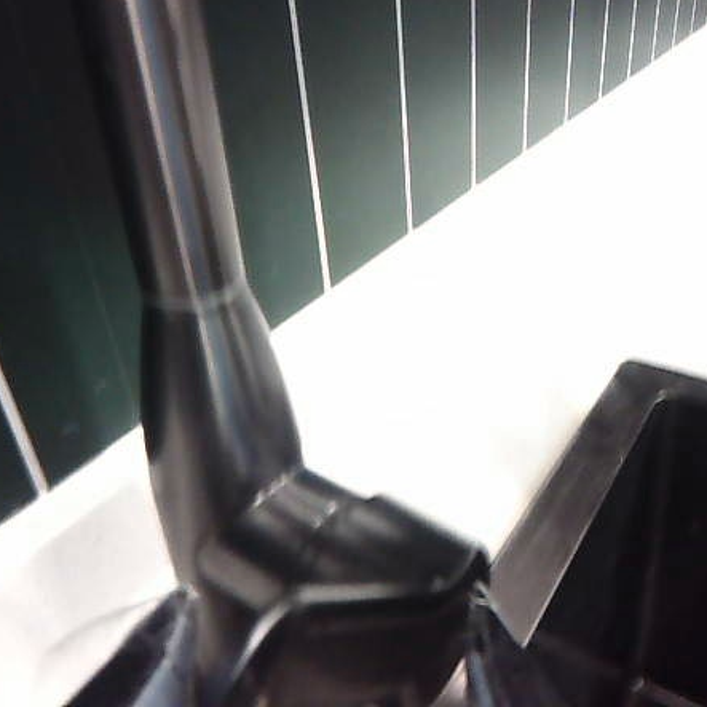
The TCP reaches the pipe seen at (187, 260) after a tool-frame translation of 3.8cm to the left, 1.5cm up and 8.1cm forward.
